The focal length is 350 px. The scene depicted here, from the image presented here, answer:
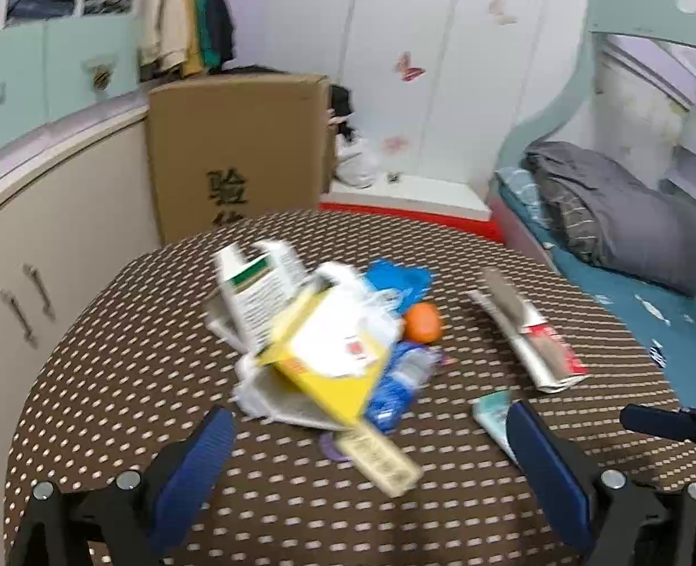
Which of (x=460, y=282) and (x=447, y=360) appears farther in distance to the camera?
(x=460, y=282)

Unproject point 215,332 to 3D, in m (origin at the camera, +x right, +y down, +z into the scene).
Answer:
(-0.098, 0.035, 0.239)

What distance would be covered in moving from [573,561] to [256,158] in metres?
0.877

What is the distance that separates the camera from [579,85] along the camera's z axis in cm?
114.6

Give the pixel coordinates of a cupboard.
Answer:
[1, 272]

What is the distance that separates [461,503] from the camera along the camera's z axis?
0.152 metres

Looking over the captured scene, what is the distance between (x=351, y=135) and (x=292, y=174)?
22.52 inches

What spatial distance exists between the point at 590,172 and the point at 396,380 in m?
1.408

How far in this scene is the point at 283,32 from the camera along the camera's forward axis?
1.120m

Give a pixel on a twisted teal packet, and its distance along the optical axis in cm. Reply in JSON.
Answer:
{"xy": [490, 413], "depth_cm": 19.7}

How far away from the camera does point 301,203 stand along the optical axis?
34.23 inches

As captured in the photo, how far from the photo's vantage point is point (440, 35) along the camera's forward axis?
1124 millimetres

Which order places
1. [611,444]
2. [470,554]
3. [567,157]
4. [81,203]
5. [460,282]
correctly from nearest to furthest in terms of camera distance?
1. [470,554]
2. [611,444]
3. [460,282]
4. [81,203]
5. [567,157]

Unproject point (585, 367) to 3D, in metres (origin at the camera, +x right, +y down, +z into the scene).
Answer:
(0.204, 0.070, 0.240)

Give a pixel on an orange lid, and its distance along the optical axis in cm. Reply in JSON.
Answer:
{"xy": [423, 323], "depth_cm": 23.9}

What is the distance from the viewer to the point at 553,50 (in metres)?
1.083

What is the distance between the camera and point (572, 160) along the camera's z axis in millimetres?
1174

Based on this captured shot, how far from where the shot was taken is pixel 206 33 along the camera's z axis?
2.518 ft

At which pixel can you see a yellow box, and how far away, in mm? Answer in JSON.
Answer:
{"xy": [333, 368], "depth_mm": 172}

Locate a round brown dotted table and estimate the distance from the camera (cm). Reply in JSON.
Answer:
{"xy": [310, 553], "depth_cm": 12.7}

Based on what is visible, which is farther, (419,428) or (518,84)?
(518,84)

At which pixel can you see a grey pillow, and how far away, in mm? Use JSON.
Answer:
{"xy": [619, 210], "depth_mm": 913}

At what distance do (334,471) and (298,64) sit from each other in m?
1.466
